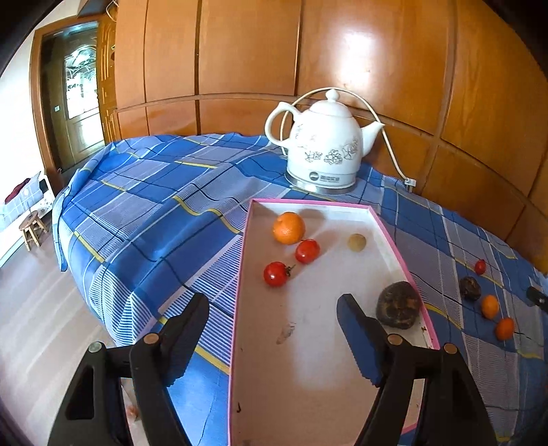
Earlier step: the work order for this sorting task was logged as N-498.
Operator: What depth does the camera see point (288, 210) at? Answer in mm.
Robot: 314
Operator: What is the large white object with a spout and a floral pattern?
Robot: A kettle or teapot
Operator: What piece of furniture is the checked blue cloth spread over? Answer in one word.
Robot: Table
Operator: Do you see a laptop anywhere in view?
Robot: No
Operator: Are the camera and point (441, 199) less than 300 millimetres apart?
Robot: Nope.
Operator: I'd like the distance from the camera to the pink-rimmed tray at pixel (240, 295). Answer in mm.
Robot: 189
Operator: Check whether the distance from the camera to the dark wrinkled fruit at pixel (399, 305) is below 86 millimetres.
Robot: Nope.
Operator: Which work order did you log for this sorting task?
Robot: N-498
